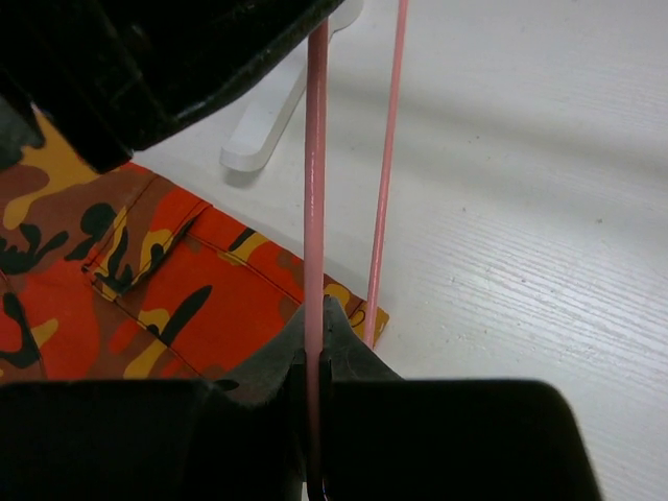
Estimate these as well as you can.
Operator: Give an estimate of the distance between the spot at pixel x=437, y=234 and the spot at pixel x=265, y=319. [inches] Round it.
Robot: Somewhere around 5 inches.
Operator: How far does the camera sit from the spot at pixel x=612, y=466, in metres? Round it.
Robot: About 0.23 metres from the camera.
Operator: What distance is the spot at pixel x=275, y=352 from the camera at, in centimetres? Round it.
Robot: 9 centimetres from the camera.
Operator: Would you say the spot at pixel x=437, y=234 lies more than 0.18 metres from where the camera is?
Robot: Yep.
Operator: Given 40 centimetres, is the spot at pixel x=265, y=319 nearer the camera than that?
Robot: Yep.
